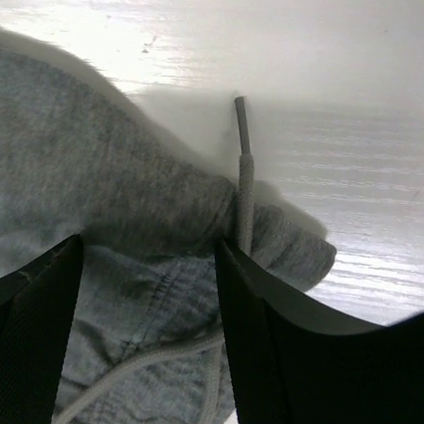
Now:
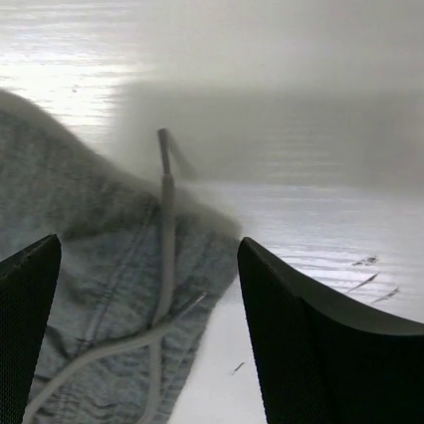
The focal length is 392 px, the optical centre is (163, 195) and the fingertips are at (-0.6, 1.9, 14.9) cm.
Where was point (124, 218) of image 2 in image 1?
[198, 210]
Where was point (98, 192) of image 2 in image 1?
[168, 176]
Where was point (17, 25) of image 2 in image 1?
out of view
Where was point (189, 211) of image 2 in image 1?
[270, 204]
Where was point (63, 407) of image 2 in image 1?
[97, 417]
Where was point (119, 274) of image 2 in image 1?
[182, 265]
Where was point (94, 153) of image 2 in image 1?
[163, 129]
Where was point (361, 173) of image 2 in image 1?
out of view
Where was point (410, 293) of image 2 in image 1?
out of view
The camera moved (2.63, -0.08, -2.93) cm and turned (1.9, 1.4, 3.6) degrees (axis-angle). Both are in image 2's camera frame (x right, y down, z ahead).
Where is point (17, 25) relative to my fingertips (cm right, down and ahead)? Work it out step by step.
Match in image 1: out of view, so can't triangulate
Depth ~ 16.1 cm
Right of the camera ~ -6.1 cm
Down from the camera ~ -7.1 cm
Offset = (right, down, depth) - fingertips = (-6.1, -7.1, 16.1) - (-0.6, 1.9, 14.9) = (-5.5, -9.0, 1.2) cm
Is that point where the fingertips would close? no
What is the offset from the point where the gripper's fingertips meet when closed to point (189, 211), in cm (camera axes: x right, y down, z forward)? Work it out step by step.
Match in image 1: (270, 204)
Lens distortion: small
Without the rotation = (270, 204) rotated by (-1.9, -1.4, -3.6) degrees = (261, 211)
Disparity in x = 261 - 189 = 72 px
Pixels from centre = 261 - 163 = 98 px
Depth = (focal length * move right - pixels from centre * move ahead) / disparity = (392 * 2.63 - 98 * (-2.93)) / 72 = (1030.96 - (-287.14)) / 72 = 1318.1 / 72 = 18.3 cm
Right of the camera = (x - centre x) * depth / focal length = (189 - 163) * 18.3 / 392 = 1.2 cm
Down from the camera = (y - centre y) * depth / focal length = (211 - 195) * 18.3 / 392 = 0.7 cm
Offset = (right, down, depth) - fingertips = (1.2, 0.7, 18.3) - (-0.6, 1.9, 14.9) = (1.8, -1.2, 3.4) cm
Is that point where the fingertips would close? no
